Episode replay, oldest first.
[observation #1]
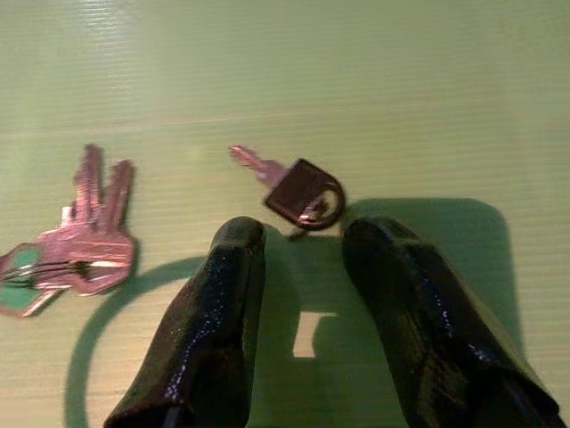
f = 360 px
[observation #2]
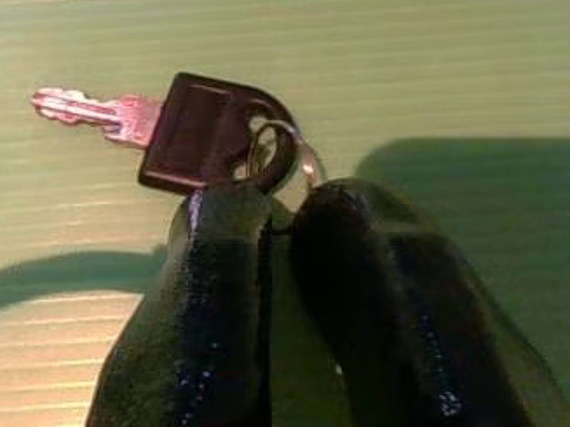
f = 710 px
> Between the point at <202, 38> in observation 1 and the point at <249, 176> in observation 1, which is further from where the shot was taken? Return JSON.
{"value": "point at <202, 38> in observation 1"}
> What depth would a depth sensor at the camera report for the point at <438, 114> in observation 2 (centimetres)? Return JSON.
{"value_cm": 11.6}
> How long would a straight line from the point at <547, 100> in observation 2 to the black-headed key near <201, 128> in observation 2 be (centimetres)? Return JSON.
{"value_cm": 5.7}
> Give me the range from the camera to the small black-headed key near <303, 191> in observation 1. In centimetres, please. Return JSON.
{"value_cm": 11.4}
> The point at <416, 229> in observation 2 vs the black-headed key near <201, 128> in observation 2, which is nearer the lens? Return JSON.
{"value": "point at <416, 229> in observation 2"}
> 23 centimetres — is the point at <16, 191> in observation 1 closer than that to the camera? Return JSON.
{"value": true}
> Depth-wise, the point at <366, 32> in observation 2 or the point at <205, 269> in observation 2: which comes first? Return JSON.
{"value": "point at <205, 269> in observation 2"}
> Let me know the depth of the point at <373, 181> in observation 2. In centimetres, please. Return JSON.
{"value_cm": 11.1}
